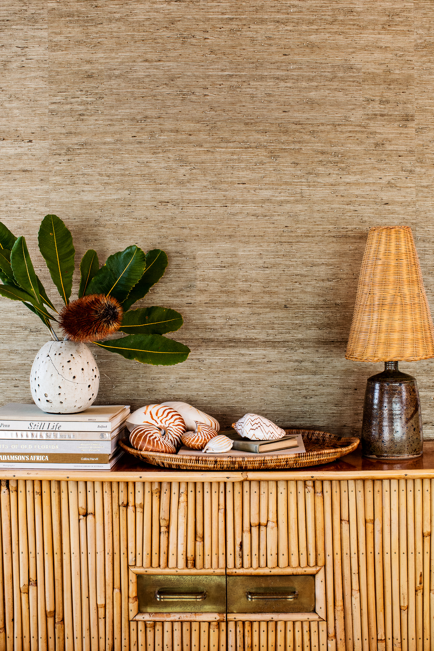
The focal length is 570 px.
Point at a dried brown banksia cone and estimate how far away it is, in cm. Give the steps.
Position in the image: (91, 318)
Endpoints: (60, 325), (122, 310)
Size in pixels = √((122 − 60)² + (325 − 310)²) = 64 px
True size ≈ 15.0 cm
Depth = focal length × true size / size in pixels = 570 × 15.0 / 64 = 133.6 cm
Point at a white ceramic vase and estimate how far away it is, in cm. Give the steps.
Position in the image: (64, 377)
Endpoints: (61, 413), (67, 341)
Size in pixels = √((67 − 61)² + (413 − 341)²) = 72 px
True size ≈ 17.5 cm
Depth = focal length × true size / size in pixels = 570 × 17.5 / 72 = 138.5 cm
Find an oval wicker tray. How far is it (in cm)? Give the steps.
Position in the image: (311, 457)
Endpoints: (124, 449), (356, 447)
Size in pixels = √((356 − 124)² + (449 − 447)²) = 232 px
True size ≈ 54.7 cm
Depth = focal length × true size / size in pixels = 570 × 54.7 / 232 = 134.4 cm
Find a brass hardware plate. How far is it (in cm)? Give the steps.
Position in the image: (181, 593)
Endpoints: (137, 592), (225, 594)
Size in pixels = √((225 − 137)² + (594 − 592)²) = 88 px
True size ≈ 20.7 cm
Depth = focal length × true size / size in pixels = 570 × 20.7 / 88 = 134.1 cm
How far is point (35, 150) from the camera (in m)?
1.599
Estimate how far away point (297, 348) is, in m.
1.610
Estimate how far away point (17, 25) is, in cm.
158.8
